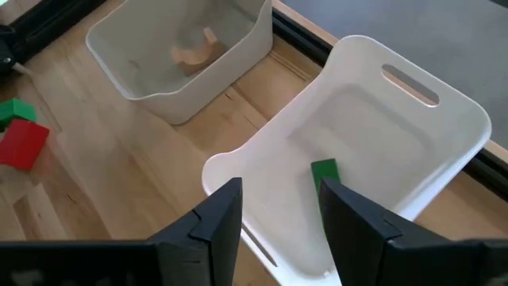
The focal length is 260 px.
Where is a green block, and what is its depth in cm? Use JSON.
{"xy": [325, 170], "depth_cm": 25.9}
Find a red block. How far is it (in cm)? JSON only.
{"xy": [21, 144], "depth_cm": 33.1}
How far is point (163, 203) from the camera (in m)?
0.293
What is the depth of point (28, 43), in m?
0.416
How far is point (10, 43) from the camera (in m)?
0.414
